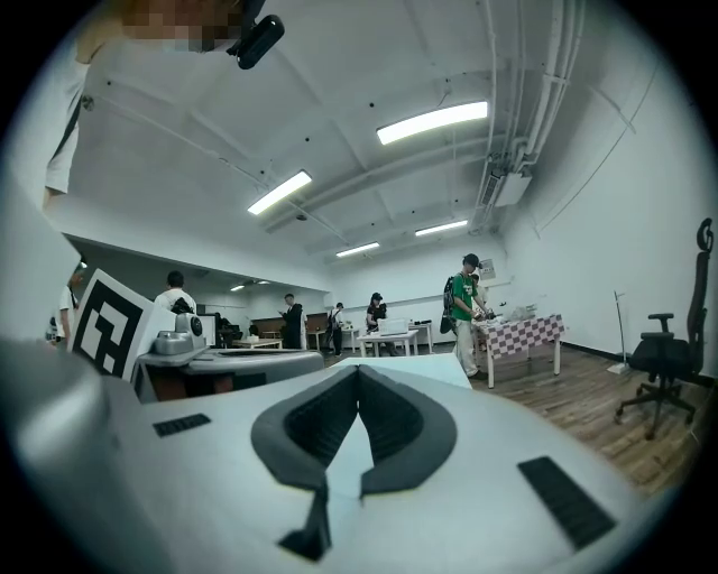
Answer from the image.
### The point at (208, 218) — depth?
1) 5.07 m
2) 2.56 m
3) 1.30 m
4) 0.65 m
2)

### Tell me how far into the scene the point at (228, 239) sits, measured from the camera.
1) 6.41 m
2) 2.95 m
2)

### Looking at this photo, is the point at (365, 207) or the point at (405, 321) farther from where the picture was taken?
1) the point at (365, 207)
2) the point at (405, 321)
1)

### How much further from the camera does the point at (493, 294) appear to be than the point at (231, 241)?
1) 0.36 m
2) 0.16 m
3) 0.77 m
3)

### Range to the point at (304, 237)?
1) 4.48 m
2) 8.09 m
1)

### Report the point-to-point distance between the point at (231, 241) and the point at (405, 321).
1) 6.96 m
2) 3.69 m
2)

### Quick check: how far is the point at (365, 207) from the point at (493, 294)?
1) 3.93 m
2) 2.60 m
1)

### I'm wondering how far the point at (228, 239) is from the point at (304, 237).
1) 1.98 m
2) 0.94 m
1)

